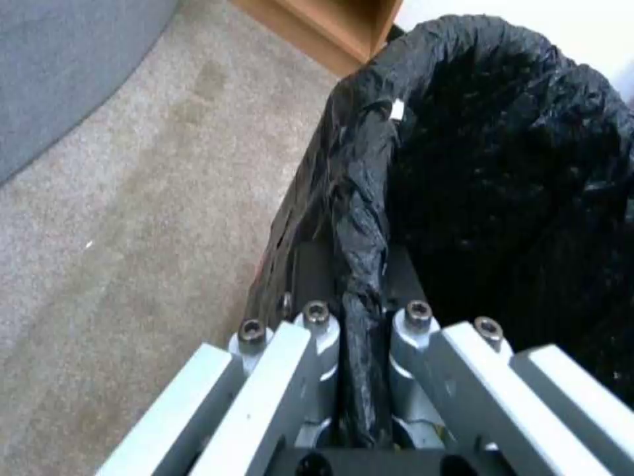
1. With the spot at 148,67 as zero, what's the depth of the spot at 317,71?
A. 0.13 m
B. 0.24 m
B.
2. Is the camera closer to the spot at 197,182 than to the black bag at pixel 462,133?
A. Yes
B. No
B.
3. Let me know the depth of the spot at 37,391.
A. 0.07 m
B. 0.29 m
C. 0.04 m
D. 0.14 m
B.
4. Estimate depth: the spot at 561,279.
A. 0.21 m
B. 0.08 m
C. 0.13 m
A.
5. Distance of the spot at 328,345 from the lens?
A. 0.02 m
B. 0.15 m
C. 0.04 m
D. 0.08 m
D.
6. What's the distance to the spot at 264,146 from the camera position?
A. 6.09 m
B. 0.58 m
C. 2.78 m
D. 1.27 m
B.
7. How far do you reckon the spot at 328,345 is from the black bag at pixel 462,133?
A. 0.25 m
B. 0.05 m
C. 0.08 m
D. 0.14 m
D.
